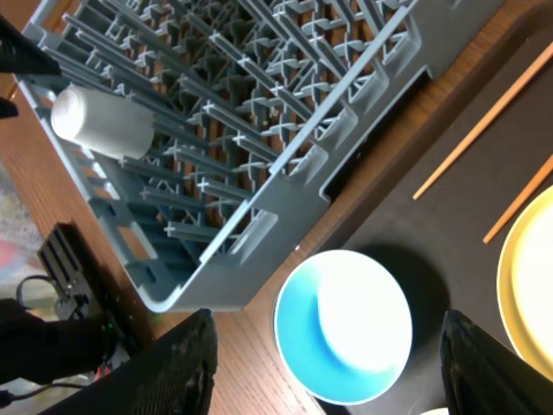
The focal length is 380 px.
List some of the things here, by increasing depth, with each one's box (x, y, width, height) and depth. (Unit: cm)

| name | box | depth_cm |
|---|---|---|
| blue bowl | [274, 250, 137, 156] | 33.4 |
| white cup | [51, 86, 103, 73] | 40.7 |
| gray dish rack | [18, 0, 483, 312] | 41.7 |

